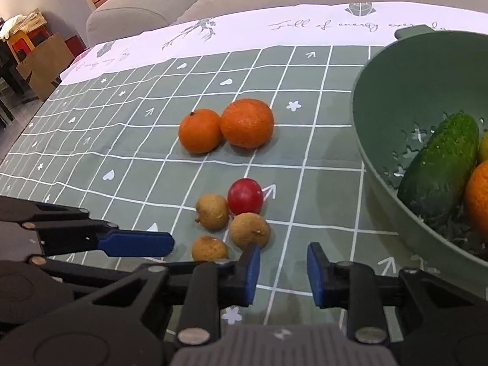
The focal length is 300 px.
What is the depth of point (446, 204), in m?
0.123
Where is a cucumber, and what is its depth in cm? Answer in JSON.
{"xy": [433, 181], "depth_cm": 12.9}
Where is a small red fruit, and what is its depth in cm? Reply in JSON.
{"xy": [244, 194], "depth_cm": 21.4}
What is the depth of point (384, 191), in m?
0.125
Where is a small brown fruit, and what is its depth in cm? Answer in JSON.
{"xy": [248, 227], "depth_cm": 19.5}
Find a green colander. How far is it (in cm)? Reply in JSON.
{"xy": [429, 76], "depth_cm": 20.8}
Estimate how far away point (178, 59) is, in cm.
41.6
